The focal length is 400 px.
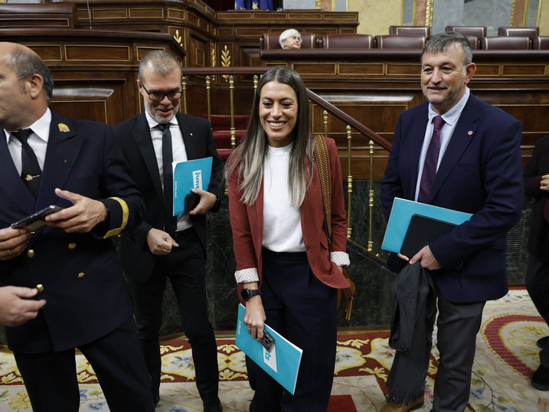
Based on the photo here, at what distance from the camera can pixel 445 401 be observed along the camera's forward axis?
5.79ft

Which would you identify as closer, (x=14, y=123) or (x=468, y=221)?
(x=14, y=123)

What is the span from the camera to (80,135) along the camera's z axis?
132 cm

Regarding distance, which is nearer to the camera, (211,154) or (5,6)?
(211,154)

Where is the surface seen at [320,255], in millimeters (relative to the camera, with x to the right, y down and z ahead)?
(170, 184, 1504)

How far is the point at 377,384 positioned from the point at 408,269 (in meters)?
1.01

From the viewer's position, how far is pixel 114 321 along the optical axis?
135 cm

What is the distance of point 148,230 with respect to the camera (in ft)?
5.54

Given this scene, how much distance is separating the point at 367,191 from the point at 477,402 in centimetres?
184

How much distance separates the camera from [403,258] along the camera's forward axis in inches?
69.9

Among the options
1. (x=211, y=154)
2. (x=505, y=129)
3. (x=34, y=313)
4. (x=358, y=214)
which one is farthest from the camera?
(x=358, y=214)

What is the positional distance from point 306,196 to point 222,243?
5.29 feet

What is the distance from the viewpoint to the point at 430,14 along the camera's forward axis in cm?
838

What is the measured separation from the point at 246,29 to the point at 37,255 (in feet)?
20.4

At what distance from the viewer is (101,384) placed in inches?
55.6

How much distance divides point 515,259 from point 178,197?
3584 millimetres

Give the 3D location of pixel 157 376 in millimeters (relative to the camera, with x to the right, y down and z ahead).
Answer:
(-608, 883, 2073)

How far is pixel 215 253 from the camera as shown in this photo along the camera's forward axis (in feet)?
9.76

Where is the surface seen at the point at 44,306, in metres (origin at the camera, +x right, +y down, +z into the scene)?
(-0.72, 0.32, 1.25)

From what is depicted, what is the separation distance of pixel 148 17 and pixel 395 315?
5.15m

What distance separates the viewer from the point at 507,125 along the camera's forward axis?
1544 mm

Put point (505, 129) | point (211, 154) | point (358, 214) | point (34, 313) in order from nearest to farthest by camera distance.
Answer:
point (34, 313) → point (505, 129) → point (211, 154) → point (358, 214)

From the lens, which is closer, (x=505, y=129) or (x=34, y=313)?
(x=34, y=313)
